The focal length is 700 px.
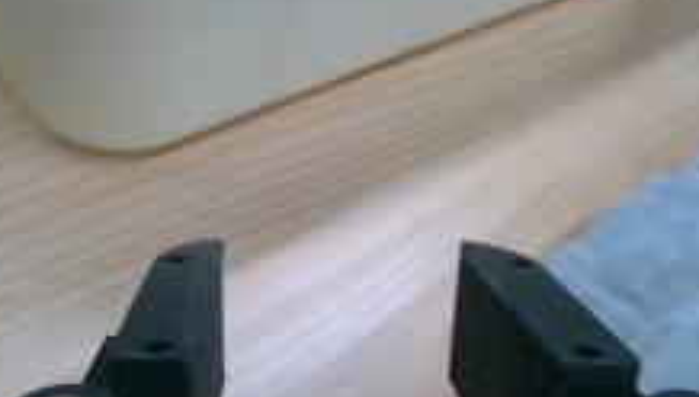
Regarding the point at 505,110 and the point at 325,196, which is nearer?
the point at 325,196

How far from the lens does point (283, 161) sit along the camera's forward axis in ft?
0.601

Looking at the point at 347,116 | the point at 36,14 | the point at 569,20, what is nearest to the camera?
the point at 36,14

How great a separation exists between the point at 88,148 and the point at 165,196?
0.025m

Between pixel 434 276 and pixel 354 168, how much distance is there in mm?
39

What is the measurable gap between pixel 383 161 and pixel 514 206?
0.037 m

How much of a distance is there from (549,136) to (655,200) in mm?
48

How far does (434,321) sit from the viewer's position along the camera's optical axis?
0.157 meters

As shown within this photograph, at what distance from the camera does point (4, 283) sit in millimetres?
137

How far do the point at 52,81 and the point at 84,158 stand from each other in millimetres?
22

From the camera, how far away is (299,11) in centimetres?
17.3

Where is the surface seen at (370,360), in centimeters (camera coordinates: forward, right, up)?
(14.5, 0.4, -3.4)

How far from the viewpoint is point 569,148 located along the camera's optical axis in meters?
0.214

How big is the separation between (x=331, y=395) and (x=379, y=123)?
9.1 centimetres

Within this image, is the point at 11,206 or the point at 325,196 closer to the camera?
the point at 11,206

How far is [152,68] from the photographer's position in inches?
5.98

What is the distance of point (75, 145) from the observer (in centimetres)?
17.0

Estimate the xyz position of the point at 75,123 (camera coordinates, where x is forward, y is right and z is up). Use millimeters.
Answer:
(160, -65, 18)

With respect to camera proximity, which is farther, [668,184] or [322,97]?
[322,97]

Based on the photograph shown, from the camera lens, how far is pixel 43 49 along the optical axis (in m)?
0.149

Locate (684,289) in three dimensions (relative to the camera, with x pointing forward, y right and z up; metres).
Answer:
(0.165, 0.075, -0.021)

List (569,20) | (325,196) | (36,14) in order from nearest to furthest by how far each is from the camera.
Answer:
1. (36,14)
2. (325,196)
3. (569,20)

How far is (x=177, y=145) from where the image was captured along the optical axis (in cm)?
17.8
